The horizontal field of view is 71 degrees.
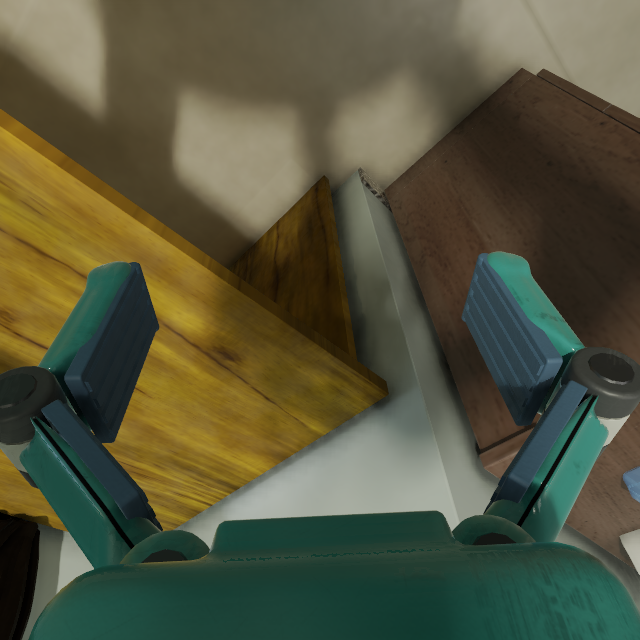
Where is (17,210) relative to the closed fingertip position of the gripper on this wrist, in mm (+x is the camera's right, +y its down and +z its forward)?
(-282, -93, 283)

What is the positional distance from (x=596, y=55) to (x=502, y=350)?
4.112ft

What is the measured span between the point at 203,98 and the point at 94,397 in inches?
43.96

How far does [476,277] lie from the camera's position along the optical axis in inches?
5.18

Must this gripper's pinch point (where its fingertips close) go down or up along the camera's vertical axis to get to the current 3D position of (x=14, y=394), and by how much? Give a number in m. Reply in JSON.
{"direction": "down", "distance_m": 0.024}

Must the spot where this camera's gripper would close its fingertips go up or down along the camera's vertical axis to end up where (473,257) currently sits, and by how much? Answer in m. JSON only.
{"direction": "up", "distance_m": 0.105}

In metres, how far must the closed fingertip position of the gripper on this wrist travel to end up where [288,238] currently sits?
1.01

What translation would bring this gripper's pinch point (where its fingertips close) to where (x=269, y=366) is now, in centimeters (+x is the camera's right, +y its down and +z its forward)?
(-6.2, 6.9, 43.7)

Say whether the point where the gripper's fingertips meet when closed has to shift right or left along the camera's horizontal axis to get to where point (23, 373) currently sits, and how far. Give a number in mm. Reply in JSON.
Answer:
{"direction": "left", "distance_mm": 59}

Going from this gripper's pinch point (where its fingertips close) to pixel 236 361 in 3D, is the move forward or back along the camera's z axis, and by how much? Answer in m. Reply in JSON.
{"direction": "forward", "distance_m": 0.428}

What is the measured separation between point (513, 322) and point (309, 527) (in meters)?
0.07

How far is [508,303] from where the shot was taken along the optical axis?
0.11 metres

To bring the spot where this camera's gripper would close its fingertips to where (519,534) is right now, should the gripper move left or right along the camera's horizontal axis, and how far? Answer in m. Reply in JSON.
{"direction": "right", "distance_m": 0.033}

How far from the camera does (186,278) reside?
479mm

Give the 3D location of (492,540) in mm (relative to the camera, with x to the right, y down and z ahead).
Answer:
(25, 32, 66)

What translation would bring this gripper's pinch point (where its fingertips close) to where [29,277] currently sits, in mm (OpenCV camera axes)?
(-302, -35, 332)

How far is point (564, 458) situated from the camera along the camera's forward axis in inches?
3.16

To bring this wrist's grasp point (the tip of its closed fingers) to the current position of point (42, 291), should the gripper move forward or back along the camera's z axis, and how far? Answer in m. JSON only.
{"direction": "forward", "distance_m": 0.344}

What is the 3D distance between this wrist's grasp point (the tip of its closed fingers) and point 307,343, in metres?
0.42

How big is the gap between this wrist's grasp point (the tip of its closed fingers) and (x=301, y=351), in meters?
0.43
